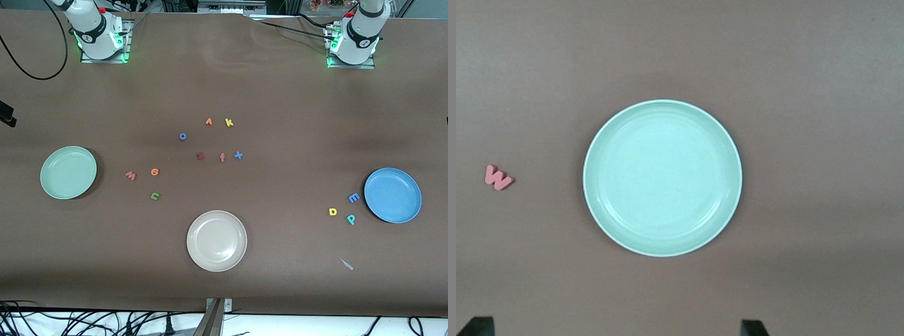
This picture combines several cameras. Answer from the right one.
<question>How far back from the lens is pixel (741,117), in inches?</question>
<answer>21.4</answer>
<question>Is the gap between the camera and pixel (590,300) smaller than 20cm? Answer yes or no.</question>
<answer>No</answer>
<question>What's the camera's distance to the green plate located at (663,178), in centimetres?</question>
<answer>54.3</answer>
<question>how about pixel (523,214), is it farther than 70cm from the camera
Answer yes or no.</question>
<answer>No</answer>
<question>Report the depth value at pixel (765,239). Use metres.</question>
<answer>0.564</answer>
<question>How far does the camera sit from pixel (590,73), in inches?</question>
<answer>20.7</answer>
